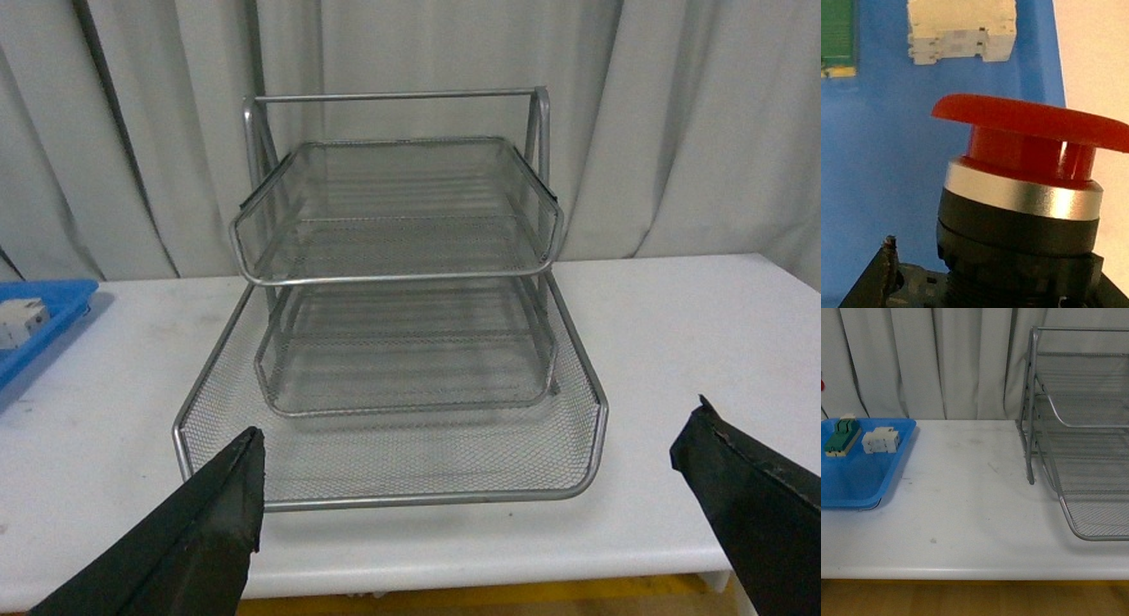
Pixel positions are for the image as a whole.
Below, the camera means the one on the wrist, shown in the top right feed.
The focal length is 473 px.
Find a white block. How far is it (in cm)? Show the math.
Pixel: (961, 26)
Edge pixels: (907, 12), (1016, 12)
Span in pixels = 1016 - 907 = 109 px
Actual span ≈ 7.7 cm
Depth = focal length × actual span / span in pixels = 473 × 7.7 / 109 = 33.4 cm
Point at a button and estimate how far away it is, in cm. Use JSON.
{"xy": [1023, 212], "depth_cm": 7.5}
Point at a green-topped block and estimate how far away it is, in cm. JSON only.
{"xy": [823, 12], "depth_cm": 33.4}
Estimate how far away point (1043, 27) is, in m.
0.341
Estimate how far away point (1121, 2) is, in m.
0.390
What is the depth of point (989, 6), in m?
0.333
